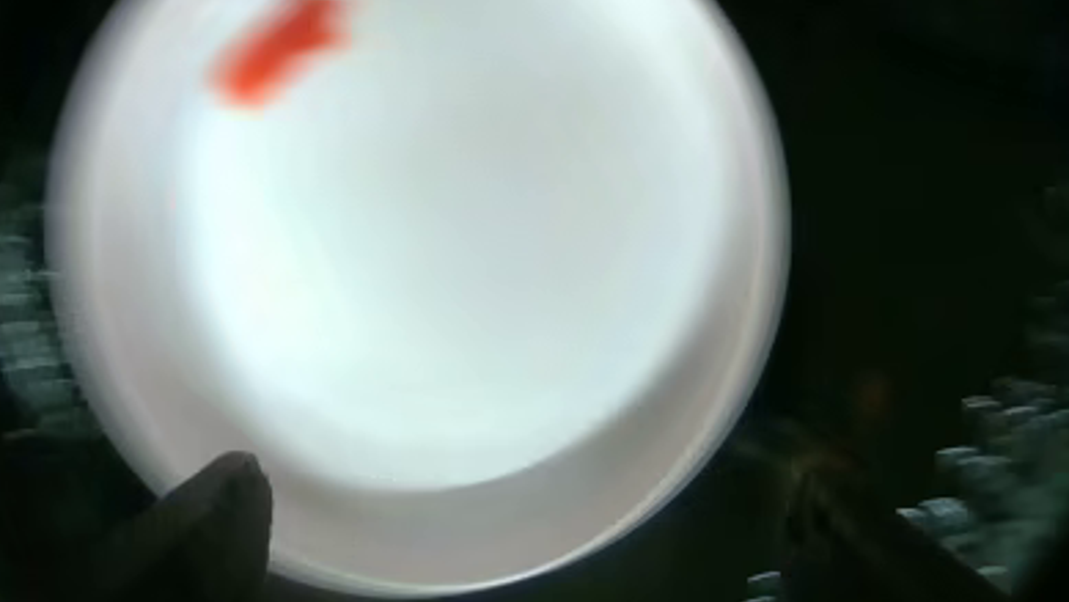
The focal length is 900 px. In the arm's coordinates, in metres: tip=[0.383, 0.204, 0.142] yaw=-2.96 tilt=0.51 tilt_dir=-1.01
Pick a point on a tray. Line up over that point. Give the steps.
Tray: pixel (982, 12)
Going straight down, the gripper lands at: (632, 329)
Error right in the image ≈ 0.087 m
Error up in the image ≈ 0.080 m
Image right, in the arm's axes = (cos(yaw), sin(yaw)) = (cos(-2.96), sin(-2.96)) = (-0.984, -0.181)
Image up, in the arm's axes = (-sin(yaw), cos(yaw)) = (0.181, -0.984)
Move = error right × image right + error up × image up = 0.087 × (-0.984, -0.181) + 0.080 × (0.181, -0.984) = (-0.071, -0.094) m
Target = tip + move = (0.383, 0.204) + (-0.071, -0.094) = (0.312, 0.110) m
Length of the move = √((-0.071)² + (-0.094)²) = 0.118 m
Lined up before moving (within 0.02 m)? 0.118 ≥ 0.02, so no
